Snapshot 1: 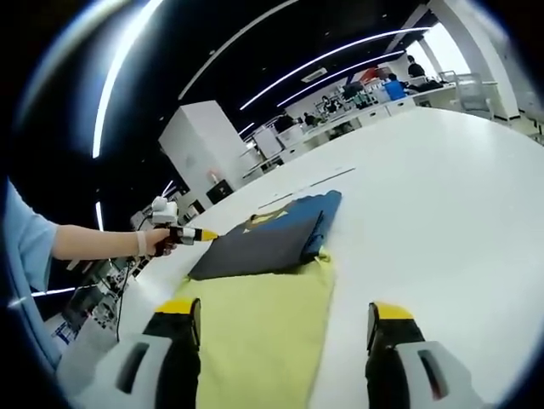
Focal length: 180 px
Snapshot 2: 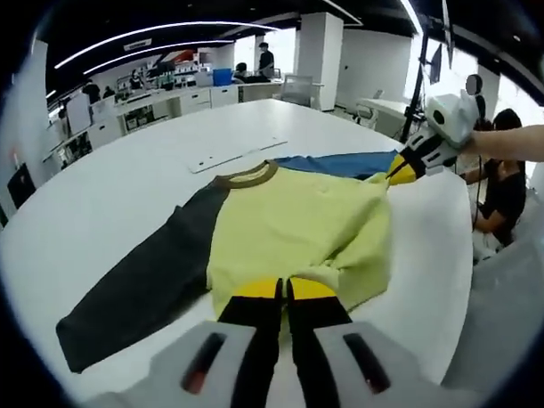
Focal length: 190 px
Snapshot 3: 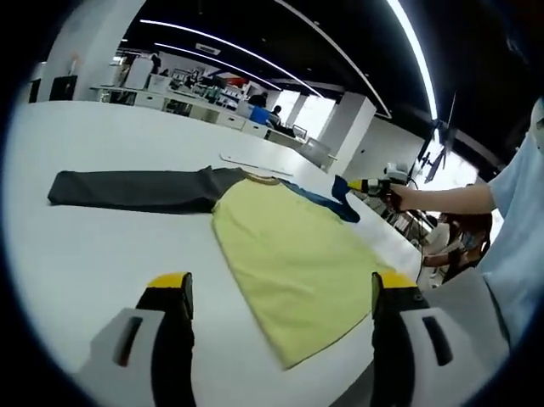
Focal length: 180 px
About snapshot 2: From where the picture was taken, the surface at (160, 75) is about 3.68 meters away.
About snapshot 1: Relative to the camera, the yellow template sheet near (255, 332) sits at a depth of 0.15 meters.
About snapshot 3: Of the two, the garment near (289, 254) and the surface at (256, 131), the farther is the surface at (256, 131).
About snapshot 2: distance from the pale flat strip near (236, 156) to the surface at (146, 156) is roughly 0.29 meters
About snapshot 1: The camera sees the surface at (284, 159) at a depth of 2.32 meters.
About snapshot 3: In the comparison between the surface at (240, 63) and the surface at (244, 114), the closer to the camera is the surface at (244, 114).
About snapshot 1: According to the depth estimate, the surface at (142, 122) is 2.05 meters from the camera.
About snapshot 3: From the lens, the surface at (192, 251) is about 0.19 meters away.
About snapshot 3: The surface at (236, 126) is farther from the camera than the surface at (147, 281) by 2.14 meters.
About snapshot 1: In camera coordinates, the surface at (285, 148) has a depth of 2.30 meters.
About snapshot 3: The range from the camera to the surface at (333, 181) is 0.98 meters.
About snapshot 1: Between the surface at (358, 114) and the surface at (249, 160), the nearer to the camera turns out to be the surface at (358, 114).
